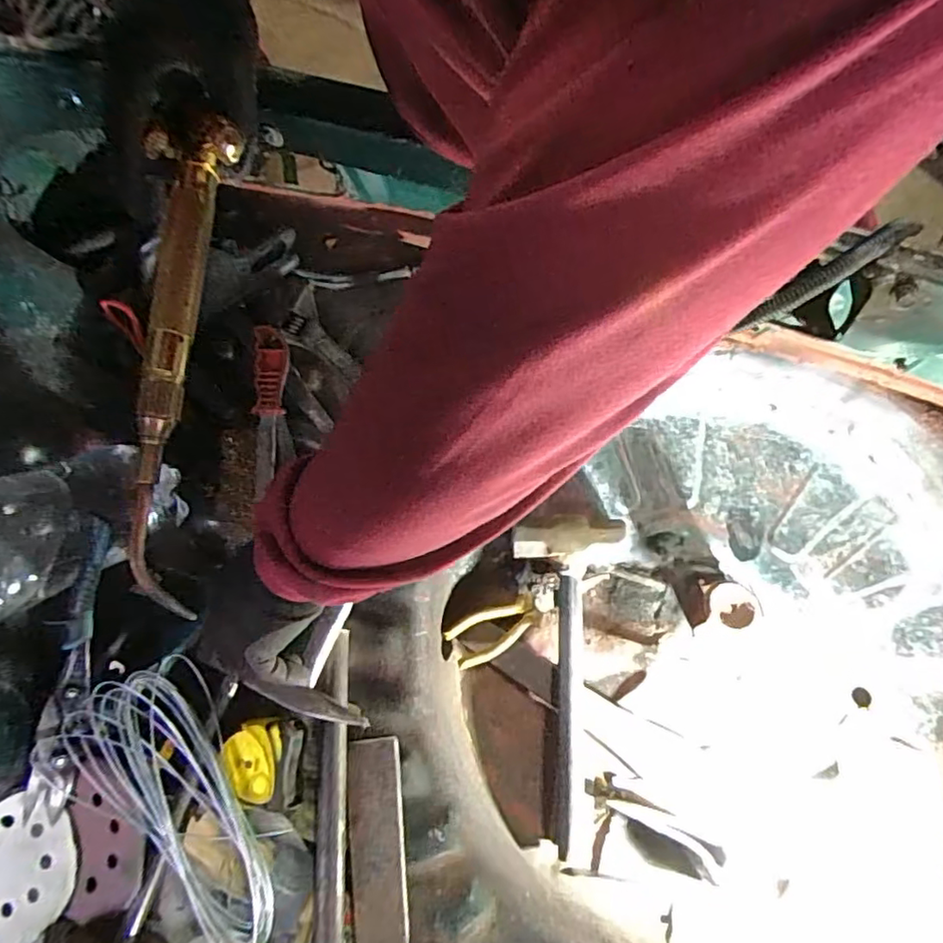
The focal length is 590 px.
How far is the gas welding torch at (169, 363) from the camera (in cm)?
38.5
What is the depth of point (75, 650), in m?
0.451
